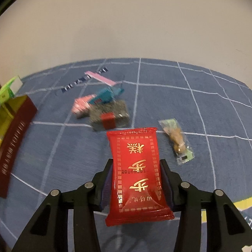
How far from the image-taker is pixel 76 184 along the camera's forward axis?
13.6cm

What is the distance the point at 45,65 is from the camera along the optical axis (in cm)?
41.1

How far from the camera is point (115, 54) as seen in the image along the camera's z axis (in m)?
0.365

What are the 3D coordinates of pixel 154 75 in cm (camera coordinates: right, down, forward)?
(7.0, -13.1, 28.2)

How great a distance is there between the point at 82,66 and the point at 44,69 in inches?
10.53

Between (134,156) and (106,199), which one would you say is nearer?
(106,199)

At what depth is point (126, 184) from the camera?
0.317 ft

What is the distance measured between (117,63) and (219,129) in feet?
1.093

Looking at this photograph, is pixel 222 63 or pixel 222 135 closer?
pixel 222 135

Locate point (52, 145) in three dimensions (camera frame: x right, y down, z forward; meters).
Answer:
(-0.127, 0.031, 0.177)

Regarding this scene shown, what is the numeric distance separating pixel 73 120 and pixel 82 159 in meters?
0.081

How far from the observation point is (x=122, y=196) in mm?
91

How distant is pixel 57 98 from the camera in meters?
0.258

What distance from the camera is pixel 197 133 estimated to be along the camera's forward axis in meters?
0.171

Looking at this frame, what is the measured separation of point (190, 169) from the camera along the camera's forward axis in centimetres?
13.7

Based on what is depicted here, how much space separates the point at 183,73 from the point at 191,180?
286 millimetres

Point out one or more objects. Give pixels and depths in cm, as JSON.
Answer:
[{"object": "pink sweet", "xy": [81, 104], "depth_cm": 19.4}, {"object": "teal packet", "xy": [106, 95], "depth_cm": 17.7}, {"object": "red label", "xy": [109, 117], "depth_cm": 16.9}]

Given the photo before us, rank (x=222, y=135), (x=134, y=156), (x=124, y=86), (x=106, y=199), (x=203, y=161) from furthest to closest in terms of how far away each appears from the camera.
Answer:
(x=124, y=86) → (x=222, y=135) → (x=203, y=161) → (x=134, y=156) → (x=106, y=199)
